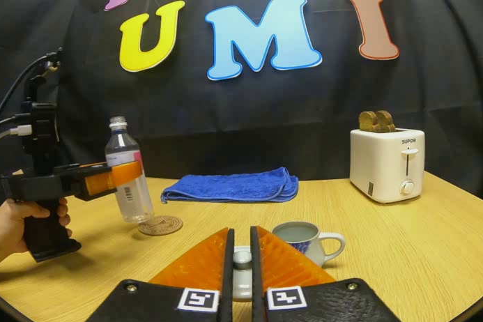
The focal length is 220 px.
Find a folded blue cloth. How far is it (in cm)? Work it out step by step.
Pixel: (231, 187)
Opposite edges: (167, 187), (298, 184)
Span in the image = √((298 − 167)² + (187 − 184)²) = 131 px
Real span ≈ 34.8 cm
Depth = focal length × real span / span in the image = 220 × 34.8 / 131 = 58.4 cm
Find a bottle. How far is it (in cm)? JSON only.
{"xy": [134, 202], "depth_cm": 29.1}
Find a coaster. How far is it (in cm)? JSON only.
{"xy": [159, 225], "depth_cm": 37.8}
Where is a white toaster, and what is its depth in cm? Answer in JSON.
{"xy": [387, 164], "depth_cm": 36.7}
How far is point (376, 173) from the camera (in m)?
0.394
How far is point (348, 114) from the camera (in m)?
0.589
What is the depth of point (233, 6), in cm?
64.7
